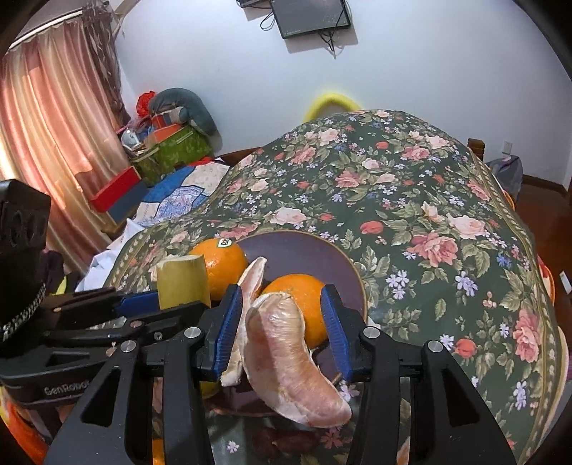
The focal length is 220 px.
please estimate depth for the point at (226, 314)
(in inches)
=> 3.5 inches or so.
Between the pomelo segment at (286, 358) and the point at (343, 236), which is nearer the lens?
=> Pretty sure it's the pomelo segment at (286, 358).
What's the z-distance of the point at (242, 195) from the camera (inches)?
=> 17.6 inches from the camera.
